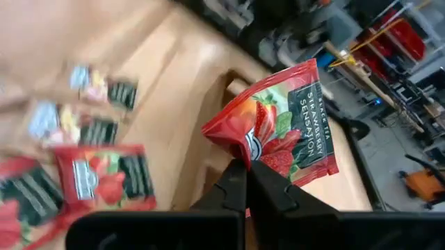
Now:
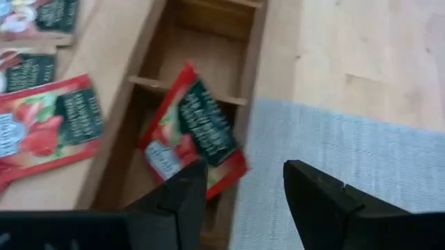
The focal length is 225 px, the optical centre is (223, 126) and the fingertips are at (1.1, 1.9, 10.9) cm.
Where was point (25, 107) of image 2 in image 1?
[96, 161]
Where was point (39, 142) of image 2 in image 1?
[110, 191]
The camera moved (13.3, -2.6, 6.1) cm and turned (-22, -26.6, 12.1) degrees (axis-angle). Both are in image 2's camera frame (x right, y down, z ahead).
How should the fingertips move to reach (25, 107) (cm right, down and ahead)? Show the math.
Same point in image 1: (96, 161)
Lens distortion: small
Without the rotation = (96, 161) rotated by (22, 26.6, -12.1) degrees = (212, 86)
Disparity in x = 212 - 25 = 187 px
Pixels from centre = 212 - 223 = -11 px
Depth = (focal length * move right - pixels from centre * move ahead) / disparity = (225 * 13.3 - (-11) * 6.1) / 187 = (2992.5 - (-67.1)) / 187 = 3059.6 / 187 = 16.4 cm
Right of the camera ~ -14.6 cm
Down from the camera ~ -1.4 cm
From the fingertips = (right, down, depth) - fingertips = (-14.6, -1.4, 16.4) - (1.1, 1.9, 10.9) = (-15.7, -3.3, 5.5) cm
Is that point where the fingertips would close? no
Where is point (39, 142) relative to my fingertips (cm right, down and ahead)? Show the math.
Same point in image 1: (110, 191)
Lens distortion: small
Without the rotation = (110, 191) rotated by (22, 26.6, -12.1) degrees = (230, 109)
Disparity in x = 230 - 39 = 191 px
Pixels from centre = 230 - 223 = 7 px
Depth = (focal length * move right - pixels from centre * move ahead) / disparity = (225 * 13.3 - 7 * 6.1) / 191 = (2992.5 - 42.7) / 191 = 2949.8 / 191 = 15.4 cm
Right of the camera ~ -12.8 cm
Down from the camera ~ 1.1 cm
From the fingertips = (right, down, depth) - fingertips = (-12.8, 1.1, 15.4) - (1.1, 1.9, 10.9) = (-13.9, -0.8, 4.5) cm
Is that point where the fingertips would close? no
